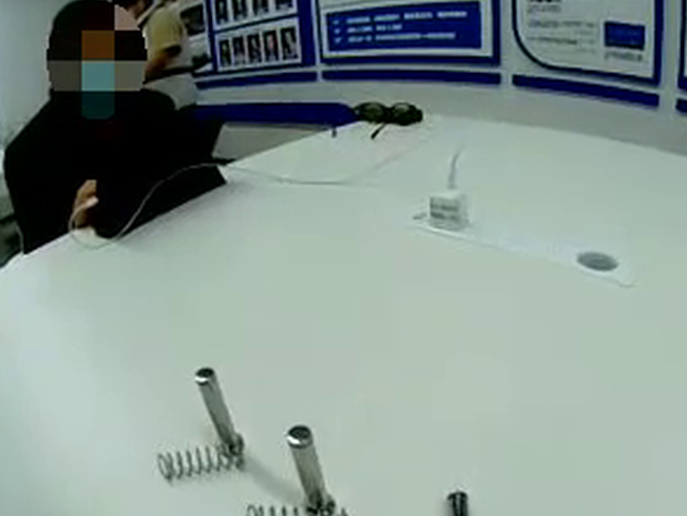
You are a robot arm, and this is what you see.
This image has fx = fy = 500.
Which one's nearer, the point at x=314, y=283 or the point at x=435, y=96?
=> Pretty sure it's the point at x=314, y=283.
hey which is further back, the point at x=101, y=367 or the point at x=253, y=85
=> The point at x=253, y=85 lies farther out.
In the actual world, the point at x=494, y=166 is how far from the point at x=309, y=31? Report lengths in meters.
=> It's about 2.534 m.
Compute the norm of the vector from the point at x=314, y=283 to the point at x=435, y=96. Report lengths in meters.
=> It's about 2.273 m.
What depth would a depth sensor at the camera report for the point at x=309, y=31? Report lengths in meters.
=> I'd estimate 2.873 m.
Tell me how far into the scene the point at x=417, y=206 sits, measured from the camera. Report lengths in meters.
=> Maybe 0.608 m.
